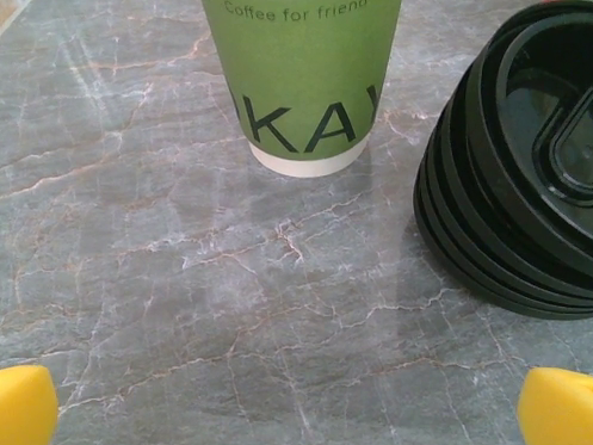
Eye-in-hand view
(1) From this vantage point, how far off is pixel 190,49? Report lengths in centimeters.
Solution: 29.4
(2) Distance of pixel 80,235 from camera < 10 centimetres? (yes/no)
Solution: no
(3) how far away is pixel 573,186 from the camera in this shot
Report lengths in centimeters.
Solution: 15.2
(4) Determine the additional camera distance of pixel 452,88 over pixel 19,274. Report lengths in centimeters.
Solution: 5.7
